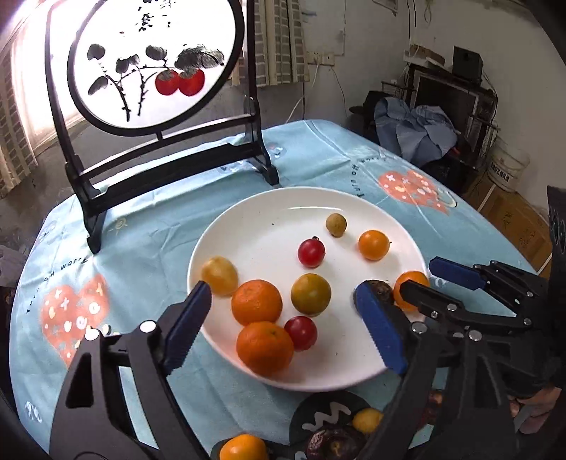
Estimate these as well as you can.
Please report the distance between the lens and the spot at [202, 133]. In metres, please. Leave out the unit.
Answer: 0.331
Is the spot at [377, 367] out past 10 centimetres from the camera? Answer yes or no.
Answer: yes
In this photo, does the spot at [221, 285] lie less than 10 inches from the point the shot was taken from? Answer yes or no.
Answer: yes
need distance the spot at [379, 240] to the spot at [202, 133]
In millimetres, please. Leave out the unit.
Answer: 319
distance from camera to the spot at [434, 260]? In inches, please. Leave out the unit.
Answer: 6.4
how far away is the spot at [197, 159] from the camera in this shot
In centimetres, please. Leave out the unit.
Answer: 35.7
